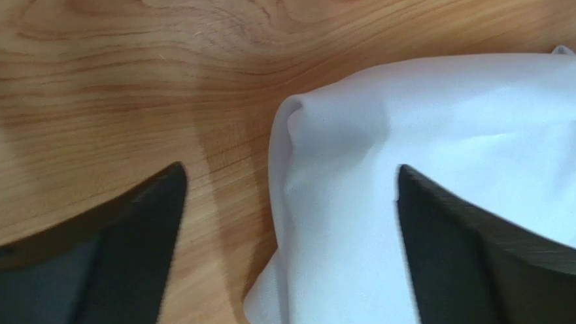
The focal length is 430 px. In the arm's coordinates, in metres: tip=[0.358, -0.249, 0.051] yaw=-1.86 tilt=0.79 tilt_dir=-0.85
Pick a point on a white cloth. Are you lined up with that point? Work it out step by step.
White cloth: at (493, 119)
Spot straight below the gripper: (246, 146)
Offset right in the picture: about 0.112 m
Offset up in the picture: about 0.008 m
Picture right, in the arm's axes = (cos(yaw), sin(yaw)) = (cos(-1.86), sin(-1.86)) = (-0.285, -0.958)
Picture up, in the arm's axes = (-sin(yaw), cos(yaw)) = (0.958, -0.285)
Move = offset right * picture right + offset up * picture up = 0.112 * (-0.285, -0.958) + 0.008 * (0.958, -0.285) = (-0.024, -0.110) m
Target = tip + move = (0.358, -0.249) + (-0.024, -0.110) = (0.334, -0.359) m
Length of the move = sqrt((-0.024)^2 + (-0.110)^2) = 0.113 m
Lined up (within 0.02 m)? 0.113 >= 0.02, so no
